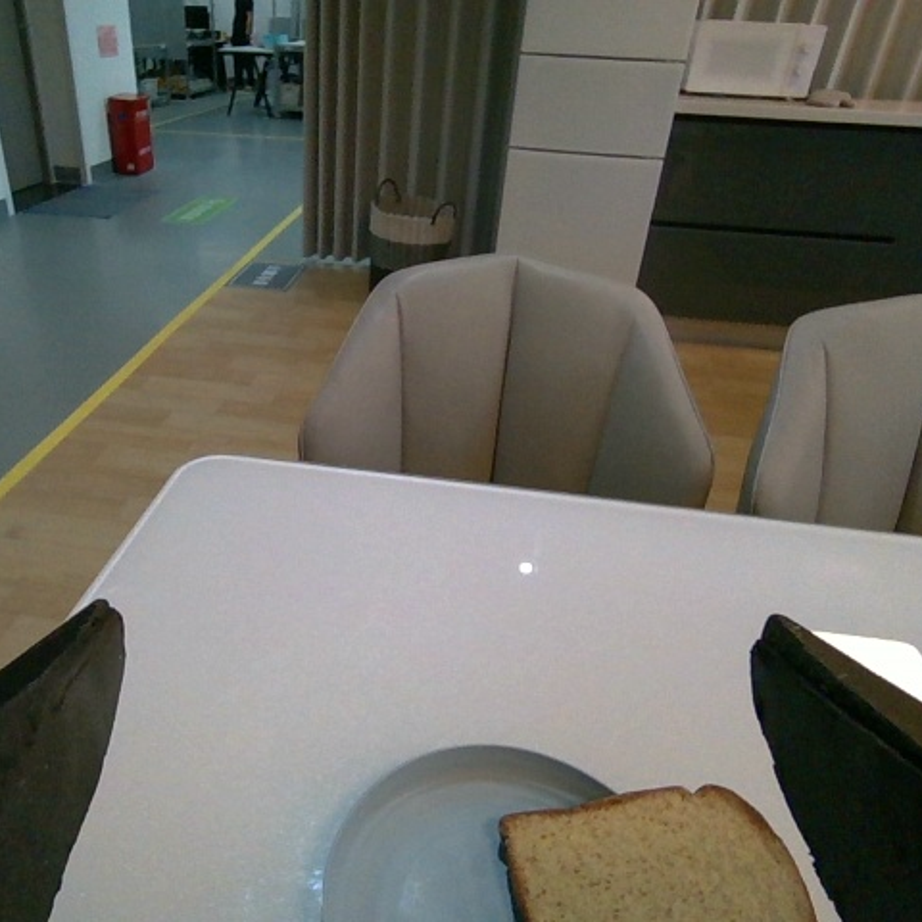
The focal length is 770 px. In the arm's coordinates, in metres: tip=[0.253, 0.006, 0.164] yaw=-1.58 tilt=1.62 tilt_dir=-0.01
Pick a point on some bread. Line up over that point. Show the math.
Bread: pixel (654, 867)
Going straight down, the gripper lands: below the image
Offset right in the image ≈ 0.150 m
Offset up in the image ≈ 0.175 m
Image right, in the arm's axes = (cos(yaw), sin(yaw)) = (cos(-1.58), sin(-1.58)) = (-0.009, -1.000)
Image up, in the arm's axes = (-sin(yaw), cos(yaw)) = (1.000, -0.009)
Move = offset right × image right + offset up × image up = 0.150 × (-0.009, -1.000) + 0.175 × (1.000, -0.009) = (0.174, -0.152) m
Target = tip + move = (0.253, 0.006) + (0.174, -0.152) = (0.427, -0.146) m
Length of the move = √(0.174² + (-0.152)²) = 0.231 m
Lined up before moving (within 0.02 m)? 0.231 ≥ 0.02, so no
